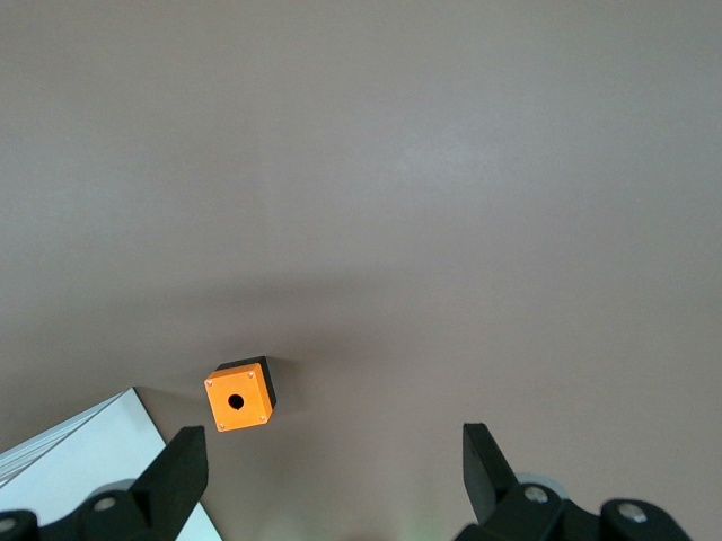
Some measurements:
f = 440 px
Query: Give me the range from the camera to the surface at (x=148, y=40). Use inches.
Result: 23.1
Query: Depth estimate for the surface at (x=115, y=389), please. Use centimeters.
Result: 66.8
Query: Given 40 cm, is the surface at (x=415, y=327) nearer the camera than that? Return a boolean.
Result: false
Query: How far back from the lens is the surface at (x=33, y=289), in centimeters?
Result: 64.8
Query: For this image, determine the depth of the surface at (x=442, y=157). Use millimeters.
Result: 598
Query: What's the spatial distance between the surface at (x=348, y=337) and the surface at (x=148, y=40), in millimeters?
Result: 496
